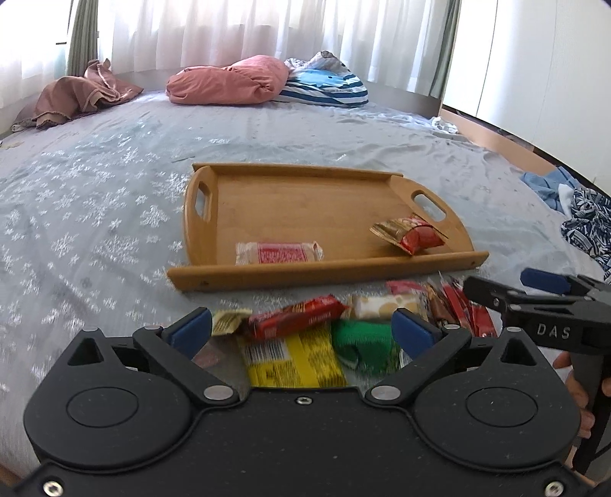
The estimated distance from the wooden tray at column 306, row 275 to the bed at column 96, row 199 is 0.32 metres.
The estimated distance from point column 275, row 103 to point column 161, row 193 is 0.94 metres.
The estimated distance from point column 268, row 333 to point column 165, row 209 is 0.23 metres.
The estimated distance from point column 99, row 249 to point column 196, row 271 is 0.13 metres.
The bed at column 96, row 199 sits 0.33 metres from the camera.
